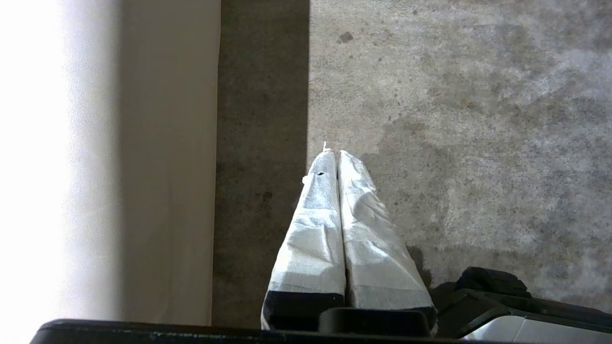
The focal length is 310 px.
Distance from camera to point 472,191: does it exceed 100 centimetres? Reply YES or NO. NO
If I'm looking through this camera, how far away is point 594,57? The depth is 58.7 centimetres.
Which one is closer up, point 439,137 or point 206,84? Point 206,84 is closest.
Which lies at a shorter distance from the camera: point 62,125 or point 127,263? Point 62,125, I think.
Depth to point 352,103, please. I'd say 58.0 centimetres.
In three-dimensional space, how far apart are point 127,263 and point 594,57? That's roughly 82.1 centimetres.
